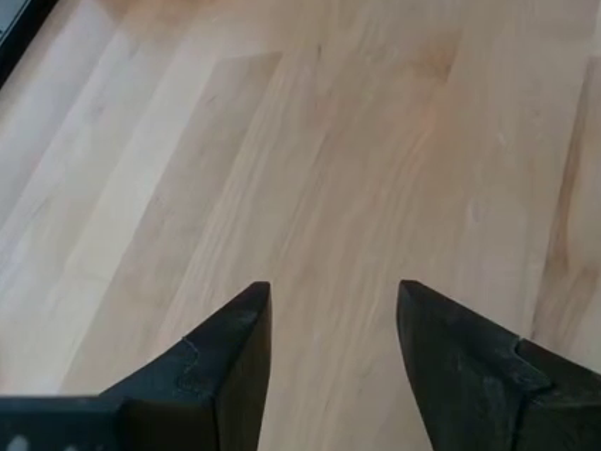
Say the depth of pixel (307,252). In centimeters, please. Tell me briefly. 17.7 centimetres or so.
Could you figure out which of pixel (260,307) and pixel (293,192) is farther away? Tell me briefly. That's pixel (293,192).
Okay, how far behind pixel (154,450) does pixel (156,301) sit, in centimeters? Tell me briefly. 16.4 centimetres.
